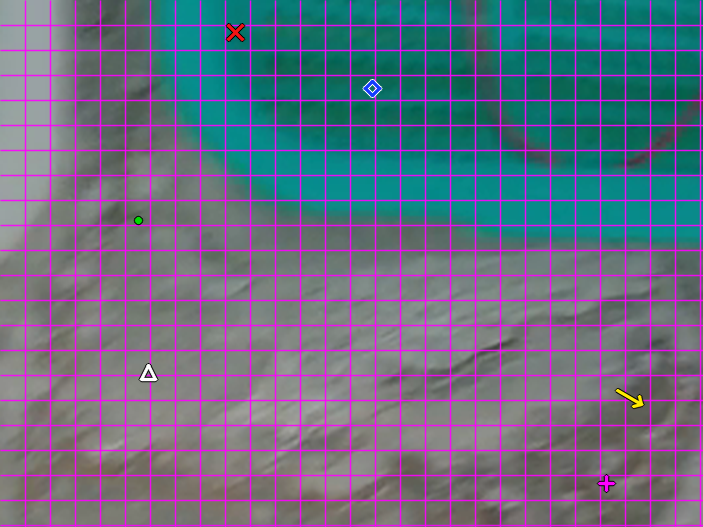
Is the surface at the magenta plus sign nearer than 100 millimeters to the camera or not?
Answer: No.
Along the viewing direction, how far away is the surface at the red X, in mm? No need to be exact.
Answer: About 327 millimeters.
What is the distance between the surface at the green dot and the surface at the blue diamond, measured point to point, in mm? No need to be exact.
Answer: About 88 millimeters.
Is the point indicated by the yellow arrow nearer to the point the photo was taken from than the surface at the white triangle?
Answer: No.
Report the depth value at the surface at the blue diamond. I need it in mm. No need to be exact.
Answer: About 337 millimeters.
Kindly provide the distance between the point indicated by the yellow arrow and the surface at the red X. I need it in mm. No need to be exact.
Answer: About 176 millimeters.
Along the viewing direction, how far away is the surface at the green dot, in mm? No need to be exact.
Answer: About 304 millimeters.
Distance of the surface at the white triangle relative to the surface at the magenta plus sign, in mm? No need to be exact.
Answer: About 148 millimeters.
